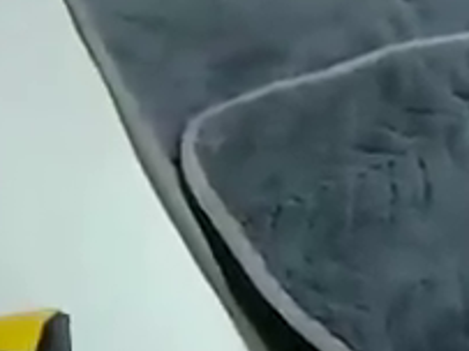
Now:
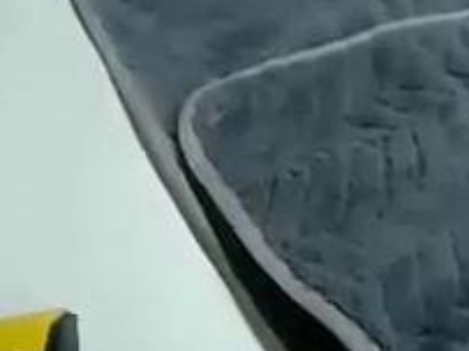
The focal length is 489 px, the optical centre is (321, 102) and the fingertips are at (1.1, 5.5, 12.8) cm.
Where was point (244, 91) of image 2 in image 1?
[247, 115]
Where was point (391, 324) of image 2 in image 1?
out of view
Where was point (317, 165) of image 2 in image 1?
[321, 191]
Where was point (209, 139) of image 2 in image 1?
[211, 165]
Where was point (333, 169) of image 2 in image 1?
[338, 196]
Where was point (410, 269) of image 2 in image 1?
[413, 297]
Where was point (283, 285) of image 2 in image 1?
[284, 314]
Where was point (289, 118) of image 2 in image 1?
[293, 144]
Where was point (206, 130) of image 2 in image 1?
[209, 156]
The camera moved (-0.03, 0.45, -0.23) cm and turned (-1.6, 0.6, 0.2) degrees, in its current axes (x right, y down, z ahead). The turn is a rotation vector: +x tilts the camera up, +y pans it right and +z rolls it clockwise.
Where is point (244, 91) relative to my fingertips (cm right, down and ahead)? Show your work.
In image 1: (247, 115)
Lens distortion: small
With the camera's turn undone = (247, 115) rotated by (1.6, -0.6, -0.2) degrees = (242, 102)
Shift in y = 102 - 91 = 11 px
Pixels from centre = 102 - 102 = 0 px
Depth = (focal length * move down - pixels from centre * move ahead) / shift = (489 * 0.45 - 0 * (-0.23)) / 11 = (220.05 - 0) / 11 = 220.05 / 11 = 20.0 cm
Right of the camera = (x - centre x) * depth / focal length = (244 - 321) * 20.0 / 489 = -3.1 cm
Down from the camera = (y - centre y) * depth / focal length = (91 - 102) * 20.0 / 489 = -0.4 cm
Offset = (right, down, depth) - fingertips = (-3.1, -0.4, 20.0) - (1.1, 5.5, 12.8) = (-4.2, -5.9, 7.2) cm
If I closed now, would that point be between the fingertips? no
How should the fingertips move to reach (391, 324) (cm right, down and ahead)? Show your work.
In image 1: out of view, so can't triangulate
Depth ~ 13.4 cm
Right of the camera ~ 2.1 cm
Down from the camera ~ 6.6 cm
Offset = (right, down, depth) - fingertips = (2.1, 6.6, 13.4) - (1.1, 5.5, 12.8) = (1.0, 1.1, 0.6) cm
If I closed now, would that point be between the fingertips? maybe
